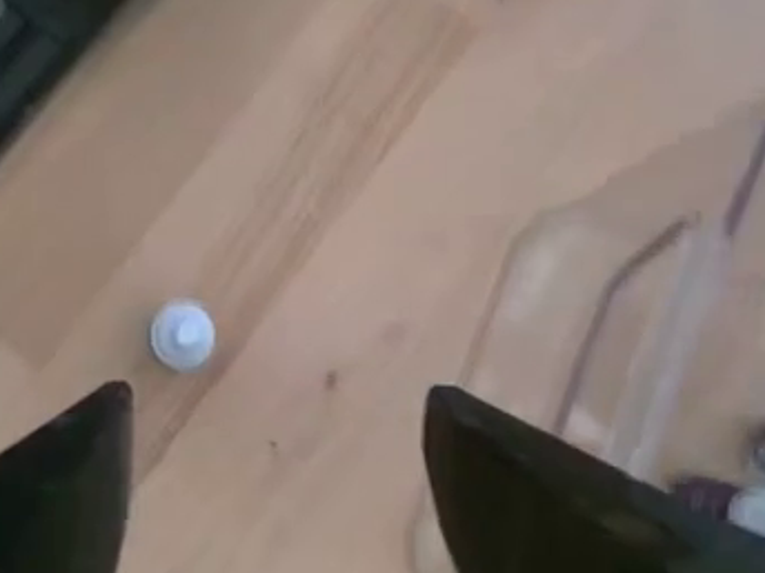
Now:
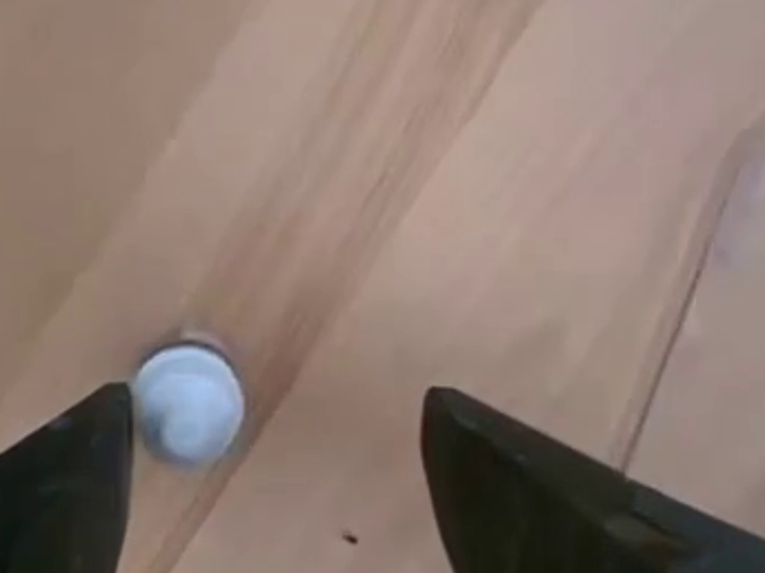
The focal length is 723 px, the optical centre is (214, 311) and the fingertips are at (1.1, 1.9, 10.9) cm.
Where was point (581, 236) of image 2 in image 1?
[420, 271]
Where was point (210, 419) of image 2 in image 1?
[198, 343]
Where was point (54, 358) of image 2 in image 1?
[98, 318]
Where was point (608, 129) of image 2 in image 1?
[438, 213]
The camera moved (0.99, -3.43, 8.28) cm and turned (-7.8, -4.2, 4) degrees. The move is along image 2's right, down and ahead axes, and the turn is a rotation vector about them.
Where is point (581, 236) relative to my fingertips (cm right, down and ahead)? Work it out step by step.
Same point in image 1: (420, 271)
Lens distortion: small
Corrected for the turn = (420, 271) rotated by (7.8, 4.2, -4) degrees = (476, 152)
Disparity in x = 476 − 581 = -105 px
Pixels from centre = 476 − 214 = 262 px
Depth = (focal length × move right − pixels from centre × move ahead) / disparity = (723 × 0.99 − 262 × 8.28) / (-105) = (715.77 − 2169.36) / (-105) = -1453.59 / (-105) = 13.8 cm
Right of the camera = (x − centre x) × depth / focal length = (581 − 214) × 13.8 / 723 = 7.0 cm
Down from the camera = (y − centre y) × depth / focal length = (236 − 311) × 13.8 / 723 = -1.4 cm
Offset = (right, down, depth) − fingertips = (7.0, -1.4, 13.8) − (1.1, 1.9, 10.9) = (5.9, -3.3, 2.9) cm
Between the fingers? no
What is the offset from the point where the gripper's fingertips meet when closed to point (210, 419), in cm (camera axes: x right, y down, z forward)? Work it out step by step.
Same point in image 1: (198, 343)
Lens distortion: small
Corrected for the turn = (198, 343) rotated by (7.8, 4.2, -4) degrees = (250, 244)
Disparity in y = 244 − 419 = -175 px
Pixels from centre = 244 − 311 = -67 px
Depth = (focal length × move down − pixels from centre × move ahead) / disparity = (723 × (-3.43) − (-67) × 8.28) / (-175) = (-2479.89 − (-554.76)) / (-175) = -1925.13 / (-175) = 11.0 cm
Right of the camera = (x − centre x) × depth / focal length = (210 − 214) × 11.0 / 723 = -0.1 cm
Down from the camera = (y − centre y) × depth / focal length = (419 − 311) × 11.0 / 723 = 1.6 cm
Offset = (right, down, depth) − fingertips = (-0.1, 1.6, 11.0) − (1.1, 1.9, 10.9) = (-1.2, -0.3, 0.1) cm
Between the fingers? yes
